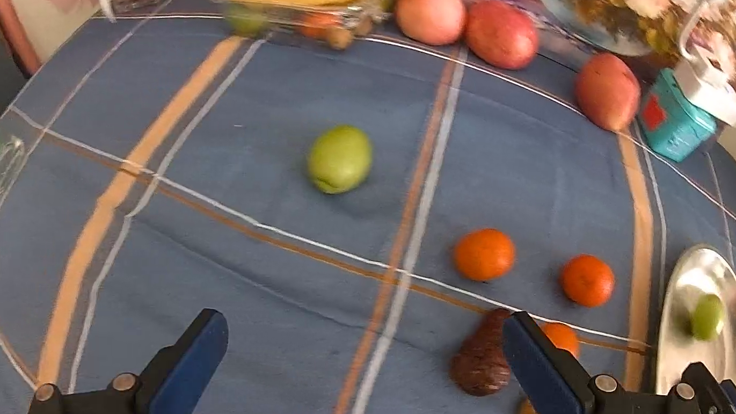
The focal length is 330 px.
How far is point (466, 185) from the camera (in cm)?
23.2
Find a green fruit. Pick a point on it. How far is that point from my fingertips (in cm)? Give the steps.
Where the fingertips would meet: pixel (360, 299), depth ≈ 13.1 cm
Green fruit: pixel (339, 158), depth ≈ 20.5 cm
Forward = object depth − fingertip depth = 20.5 − 13.1 = 7.4 cm
Right of the fingertips ≈ -1.3 cm
Down from the fingertips ≈ -7.0 cm
Total distance = √(forward² + right² + down²) = √(7.4² + (-1.3)² + (-7.0)²) = 10.3 cm
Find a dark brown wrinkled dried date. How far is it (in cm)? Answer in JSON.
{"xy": [479, 371], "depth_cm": 16.0}
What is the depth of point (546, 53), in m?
0.32
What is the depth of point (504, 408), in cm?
16.4
